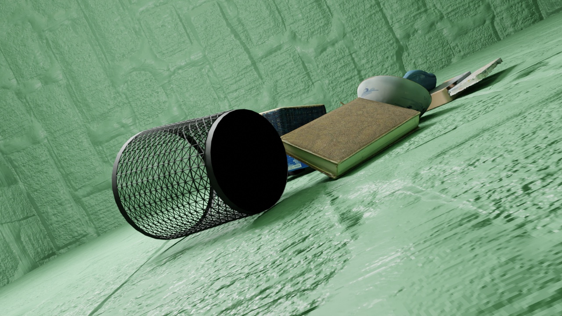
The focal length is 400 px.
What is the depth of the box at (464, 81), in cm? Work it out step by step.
Edge pixels: (431, 101), (502, 60)
Real size ≈ 18.9 cm
Apparent size = √((502 − 431)² + (101 − 60)²) = 82 px
Depth = focal length × real size ÷ apparent size = 400 × 18.9 ÷ 82 = 92.2 cm
